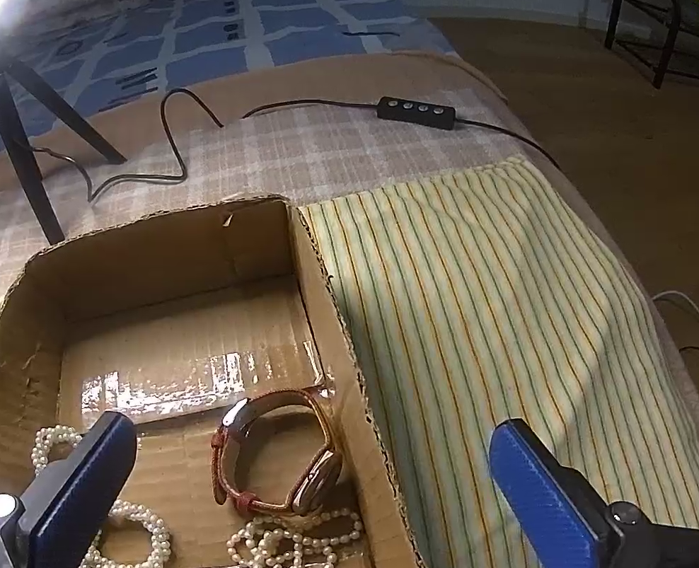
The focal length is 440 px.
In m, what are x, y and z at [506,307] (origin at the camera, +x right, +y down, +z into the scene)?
(0.093, 0.013, 0.244)

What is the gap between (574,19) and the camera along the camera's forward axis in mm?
1505

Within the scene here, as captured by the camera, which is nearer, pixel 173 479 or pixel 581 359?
pixel 173 479

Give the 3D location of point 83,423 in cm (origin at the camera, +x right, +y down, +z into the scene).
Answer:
(-14.6, 7.8, 20.0)

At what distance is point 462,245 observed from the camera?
27.2 centimetres

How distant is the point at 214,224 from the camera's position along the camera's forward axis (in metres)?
0.222

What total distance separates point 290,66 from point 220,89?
0.284 feet

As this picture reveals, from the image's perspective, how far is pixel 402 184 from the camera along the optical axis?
310mm

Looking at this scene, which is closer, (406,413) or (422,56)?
(406,413)

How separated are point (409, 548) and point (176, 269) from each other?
0.191 m

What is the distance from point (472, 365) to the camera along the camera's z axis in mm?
224

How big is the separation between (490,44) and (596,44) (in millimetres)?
573

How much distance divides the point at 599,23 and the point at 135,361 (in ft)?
7.303

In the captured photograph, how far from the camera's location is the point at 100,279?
224 millimetres

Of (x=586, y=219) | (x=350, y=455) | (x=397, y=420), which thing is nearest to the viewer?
(x=350, y=455)

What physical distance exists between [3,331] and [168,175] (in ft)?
0.676

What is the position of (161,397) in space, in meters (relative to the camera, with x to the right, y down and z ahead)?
(-0.100, 0.061, 0.212)

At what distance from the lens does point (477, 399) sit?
213 mm

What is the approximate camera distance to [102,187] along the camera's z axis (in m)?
0.338

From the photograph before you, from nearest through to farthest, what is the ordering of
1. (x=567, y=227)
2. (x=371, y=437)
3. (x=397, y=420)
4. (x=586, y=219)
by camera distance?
(x=371, y=437), (x=397, y=420), (x=567, y=227), (x=586, y=219)

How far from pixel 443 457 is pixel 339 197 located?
0.190 meters

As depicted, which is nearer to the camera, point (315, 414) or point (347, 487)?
point (347, 487)

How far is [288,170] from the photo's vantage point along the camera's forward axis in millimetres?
334
